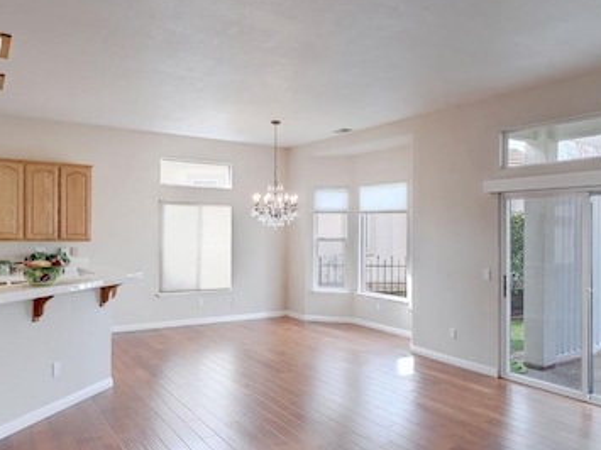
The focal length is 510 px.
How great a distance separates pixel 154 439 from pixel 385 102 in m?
4.19

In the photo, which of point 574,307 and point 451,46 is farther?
point 574,307

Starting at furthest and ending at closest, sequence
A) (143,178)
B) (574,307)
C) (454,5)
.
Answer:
(143,178), (574,307), (454,5)

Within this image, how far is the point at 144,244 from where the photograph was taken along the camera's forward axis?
8.18 meters

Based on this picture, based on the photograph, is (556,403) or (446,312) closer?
(556,403)

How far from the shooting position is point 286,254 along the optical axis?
31.2 ft

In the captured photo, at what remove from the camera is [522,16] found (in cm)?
341

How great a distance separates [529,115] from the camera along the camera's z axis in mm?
5117

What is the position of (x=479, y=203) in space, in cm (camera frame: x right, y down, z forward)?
(209, -24, 567)

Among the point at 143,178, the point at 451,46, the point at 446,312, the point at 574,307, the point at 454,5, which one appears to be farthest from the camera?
the point at 143,178

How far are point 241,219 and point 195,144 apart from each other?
1474 mm

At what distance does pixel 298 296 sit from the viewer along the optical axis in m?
9.22

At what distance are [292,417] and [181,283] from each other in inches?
181

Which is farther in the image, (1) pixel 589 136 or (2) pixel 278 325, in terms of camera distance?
(2) pixel 278 325

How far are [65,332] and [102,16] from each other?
111 inches

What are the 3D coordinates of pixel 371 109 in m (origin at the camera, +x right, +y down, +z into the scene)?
(0.90, -1.44, 6.24)

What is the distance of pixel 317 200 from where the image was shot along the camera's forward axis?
9.05 metres

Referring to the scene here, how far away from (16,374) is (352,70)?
389cm

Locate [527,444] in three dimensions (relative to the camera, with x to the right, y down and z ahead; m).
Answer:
(1.74, 1.68, 3.69)

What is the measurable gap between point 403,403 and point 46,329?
3.27 metres

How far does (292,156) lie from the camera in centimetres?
940

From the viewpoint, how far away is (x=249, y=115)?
267 inches

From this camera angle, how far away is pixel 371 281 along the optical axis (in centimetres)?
864
